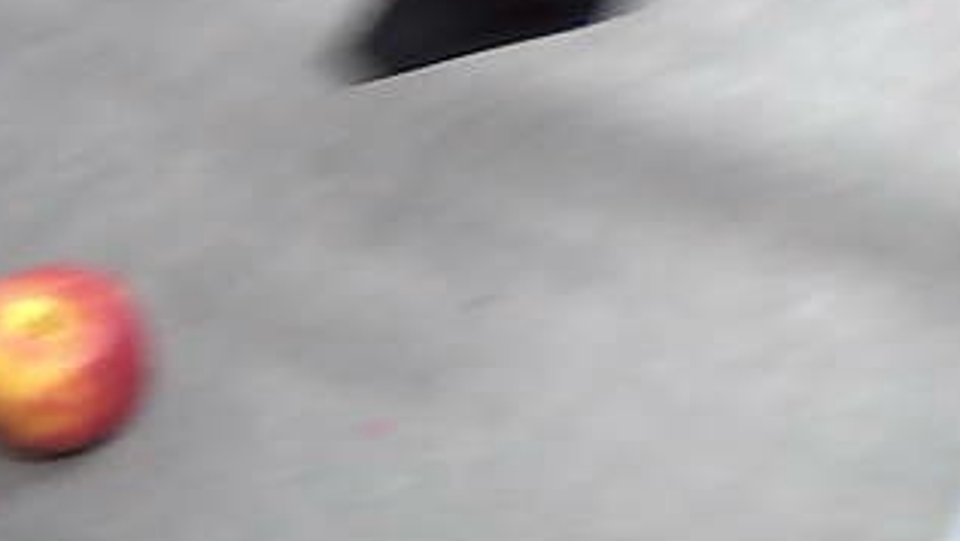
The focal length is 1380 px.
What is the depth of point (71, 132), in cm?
73.3
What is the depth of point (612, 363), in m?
0.629
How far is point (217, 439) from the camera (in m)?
0.594
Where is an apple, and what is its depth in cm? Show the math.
Location: (53, 357)
Edges: (20, 271), (79, 450)
Size in the image = sqrt((79 - 20)^2 + (450 - 271)^2) = 188 px
Actual size ≈ 7.6 cm
Distance = focal length * actual size / size in the image = 1380 * 7.6 / 188 = 55.8 cm
